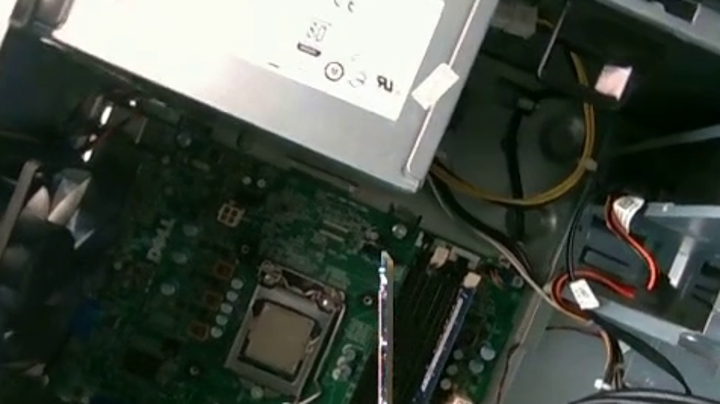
From the image, the width of the CPU socket is estimated at 0.05 m.
Along the camera's viewing axis, the CPU socket is 0.33 m out.
